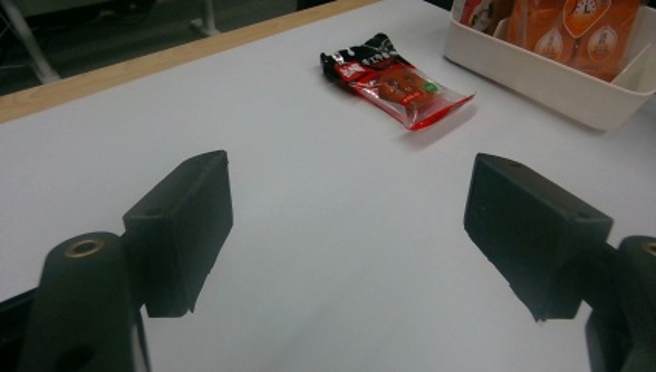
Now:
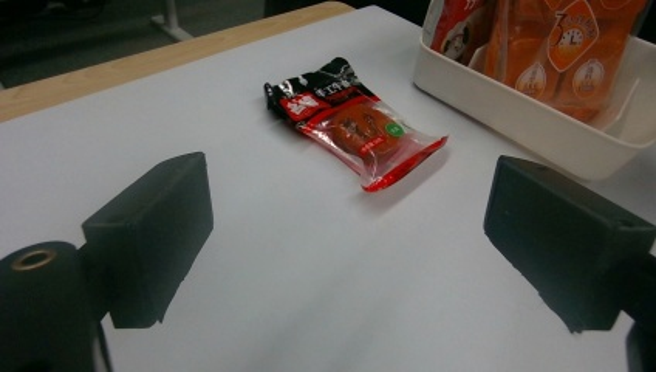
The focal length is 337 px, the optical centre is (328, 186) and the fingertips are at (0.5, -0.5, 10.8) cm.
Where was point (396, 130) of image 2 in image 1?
[431, 88]
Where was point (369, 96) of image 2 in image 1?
[406, 65]
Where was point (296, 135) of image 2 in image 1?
[348, 93]
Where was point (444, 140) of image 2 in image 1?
[472, 97]
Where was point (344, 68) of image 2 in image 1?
[384, 42]
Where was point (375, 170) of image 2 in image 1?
[415, 116]
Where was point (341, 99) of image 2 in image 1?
[383, 66]
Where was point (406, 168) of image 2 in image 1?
[440, 115]
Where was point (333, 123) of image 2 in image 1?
[379, 82]
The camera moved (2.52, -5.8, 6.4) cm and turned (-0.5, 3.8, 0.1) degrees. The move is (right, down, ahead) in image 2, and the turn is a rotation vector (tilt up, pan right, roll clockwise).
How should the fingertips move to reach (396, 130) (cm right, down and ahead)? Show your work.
In image 1: (431, 88)
Lens distortion: small
Corrected for the turn = (431, 88) rotated by (0.5, -3.8, -0.1) degrees = (407, 86)
Parallax in y = 86 − 130 = -44 px
Pixels from centre = 86 − 186 = -100 px
Depth = (focal length × move down − pixels from centre × move ahead) / parallax = (337 × (-5.8) − (-100) × 6.4) / (-44) = (-1954.6 − (-640)) / (-44) = -1314.6 / (-44) = 29.9 cm
Right of the camera = (x − centre x) × depth / focal length = (396 − 328) × 29.9 / 337 = 6.0 cm
Down from the camera = (y − centre y) × depth / focal length = (130 − 186) × 29.9 / 337 = -5.0 cm
Offset = (right, down, depth) − fingertips = (6.0, -5.0, 29.9) − (0.5, -0.5, 10.8) = (5.5, -4.5, 19.1) cm
Between the fingers? no
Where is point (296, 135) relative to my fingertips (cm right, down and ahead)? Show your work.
In image 1: (348, 93)
Lens distortion: small
Corrected for the turn = (348, 93) rotated by (0.5, -3.8, -0.1) degrees = (325, 90)
Parallax in y = 90 − 135 = -45 px
Pixels from centre = 90 − 186 = -96 px
Depth = (focal length × move down − pixels from centre × move ahead) / parallax = (337 × (-5.8) − (-96) × 6.4) / (-45) = (-1954.6 − (-614.4)) / (-45) = -1340.2 / (-45) = 29.8 cm
Right of the camera = (x − centre x) × depth / focal length = (296 − 328) × 29.8 / 337 = -2.8 cm
Down from the camera = (y − centre y) × depth / focal length = (135 − 186) × 29.8 / 337 = -4.5 cm
Offset = (right, down, depth) − fingertips = (-2.8, -4.5, 29.8) − (0.5, -0.5, 10.8) = (-3.3, -4.0, 19.0) cm
Between the fingers? no
